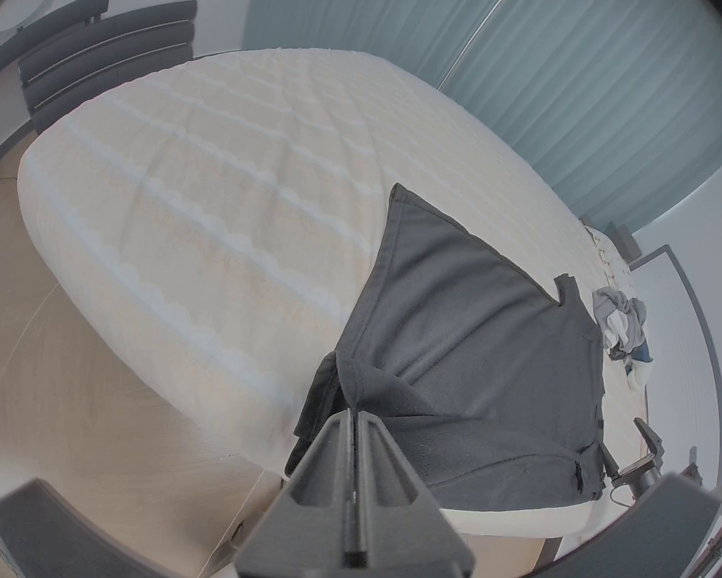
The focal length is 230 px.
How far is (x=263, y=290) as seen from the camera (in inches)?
6.61

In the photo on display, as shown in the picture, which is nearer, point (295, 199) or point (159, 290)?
point (159, 290)

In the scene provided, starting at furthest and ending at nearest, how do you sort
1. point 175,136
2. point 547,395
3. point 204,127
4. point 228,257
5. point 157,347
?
point 547,395, point 204,127, point 175,136, point 228,257, point 157,347

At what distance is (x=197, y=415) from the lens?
124mm

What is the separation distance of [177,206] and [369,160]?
0.804 feet

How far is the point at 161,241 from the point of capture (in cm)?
14.7

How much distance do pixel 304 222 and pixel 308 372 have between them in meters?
0.136

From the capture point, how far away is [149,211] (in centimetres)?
15.1

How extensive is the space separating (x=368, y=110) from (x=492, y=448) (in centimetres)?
56.7

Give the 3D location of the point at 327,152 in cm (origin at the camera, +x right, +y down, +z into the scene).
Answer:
(-4.2, -17.8, 27.2)

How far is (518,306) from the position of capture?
0.931 ft

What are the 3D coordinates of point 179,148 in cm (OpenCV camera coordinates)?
(-20.0, -16.1, 18.9)

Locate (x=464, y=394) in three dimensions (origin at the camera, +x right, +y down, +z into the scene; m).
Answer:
(0.096, 0.096, 0.188)

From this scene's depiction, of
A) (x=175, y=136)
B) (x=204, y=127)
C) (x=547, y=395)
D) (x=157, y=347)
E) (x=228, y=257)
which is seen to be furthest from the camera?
(x=547, y=395)

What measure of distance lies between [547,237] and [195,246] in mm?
736

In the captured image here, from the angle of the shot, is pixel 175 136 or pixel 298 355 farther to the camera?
pixel 175 136

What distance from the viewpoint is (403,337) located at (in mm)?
188

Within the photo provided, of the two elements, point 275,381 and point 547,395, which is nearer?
point 275,381

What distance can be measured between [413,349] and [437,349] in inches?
1.03

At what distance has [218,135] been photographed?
218mm

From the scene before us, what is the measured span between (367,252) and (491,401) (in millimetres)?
197

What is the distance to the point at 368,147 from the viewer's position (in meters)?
0.314

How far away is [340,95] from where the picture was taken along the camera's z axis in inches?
15.31
